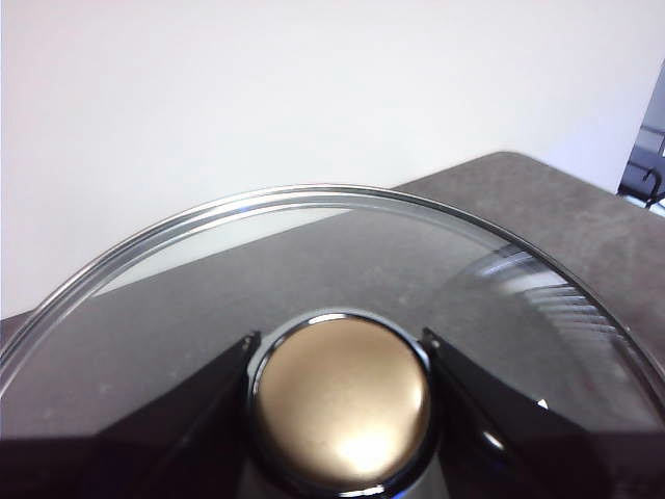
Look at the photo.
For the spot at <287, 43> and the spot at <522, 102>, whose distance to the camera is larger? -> spot at <522, 102>
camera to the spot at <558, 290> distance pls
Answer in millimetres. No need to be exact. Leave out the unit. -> 176
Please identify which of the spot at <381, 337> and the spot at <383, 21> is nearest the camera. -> spot at <381, 337>
